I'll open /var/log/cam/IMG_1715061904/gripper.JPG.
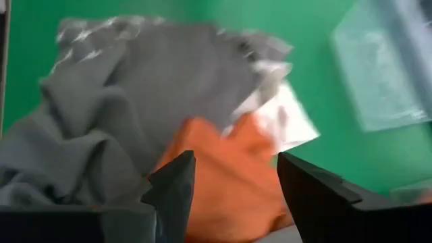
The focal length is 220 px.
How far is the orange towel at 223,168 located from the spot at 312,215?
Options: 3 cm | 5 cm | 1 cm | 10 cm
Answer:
10 cm
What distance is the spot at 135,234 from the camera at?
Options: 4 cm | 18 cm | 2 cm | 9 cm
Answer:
4 cm
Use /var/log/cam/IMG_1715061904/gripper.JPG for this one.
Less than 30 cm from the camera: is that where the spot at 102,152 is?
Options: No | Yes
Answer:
Yes
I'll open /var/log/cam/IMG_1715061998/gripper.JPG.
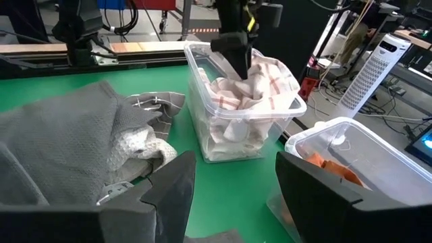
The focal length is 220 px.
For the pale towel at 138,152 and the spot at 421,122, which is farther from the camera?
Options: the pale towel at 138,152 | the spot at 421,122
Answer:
the spot at 421,122
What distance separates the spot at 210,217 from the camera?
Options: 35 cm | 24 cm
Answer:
35 cm
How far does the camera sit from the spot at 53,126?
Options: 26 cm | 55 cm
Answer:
26 cm
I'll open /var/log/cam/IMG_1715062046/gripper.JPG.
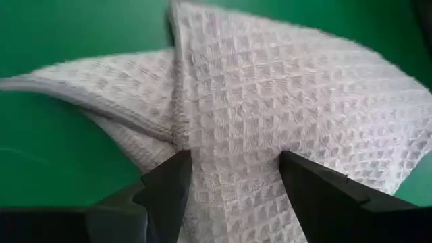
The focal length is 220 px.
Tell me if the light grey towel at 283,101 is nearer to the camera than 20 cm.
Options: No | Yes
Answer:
Yes
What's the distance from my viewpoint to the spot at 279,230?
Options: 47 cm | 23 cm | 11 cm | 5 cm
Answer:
11 cm
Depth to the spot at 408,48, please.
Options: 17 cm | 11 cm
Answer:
17 cm
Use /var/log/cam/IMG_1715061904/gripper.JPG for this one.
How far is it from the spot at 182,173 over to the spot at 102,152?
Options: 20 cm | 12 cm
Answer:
12 cm
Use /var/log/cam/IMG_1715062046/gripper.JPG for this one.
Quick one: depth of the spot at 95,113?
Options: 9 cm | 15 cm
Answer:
9 cm
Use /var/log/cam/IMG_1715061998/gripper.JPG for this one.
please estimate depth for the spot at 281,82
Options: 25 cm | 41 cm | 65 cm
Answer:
41 cm
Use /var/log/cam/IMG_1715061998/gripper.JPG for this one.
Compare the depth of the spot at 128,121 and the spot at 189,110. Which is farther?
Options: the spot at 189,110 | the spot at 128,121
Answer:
the spot at 189,110
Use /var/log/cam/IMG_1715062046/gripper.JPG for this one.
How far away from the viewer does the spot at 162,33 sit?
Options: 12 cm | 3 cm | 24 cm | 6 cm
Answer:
12 cm
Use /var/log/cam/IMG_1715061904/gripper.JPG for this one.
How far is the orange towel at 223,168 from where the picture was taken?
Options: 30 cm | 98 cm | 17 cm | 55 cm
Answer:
17 cm
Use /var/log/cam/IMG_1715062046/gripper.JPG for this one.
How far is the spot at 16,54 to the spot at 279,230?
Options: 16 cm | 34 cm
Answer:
16 cm
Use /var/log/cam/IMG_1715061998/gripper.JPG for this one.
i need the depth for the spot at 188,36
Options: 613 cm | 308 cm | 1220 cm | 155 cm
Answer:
308 cm
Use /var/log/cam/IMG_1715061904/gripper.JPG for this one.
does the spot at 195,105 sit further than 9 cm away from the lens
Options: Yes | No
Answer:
Yes
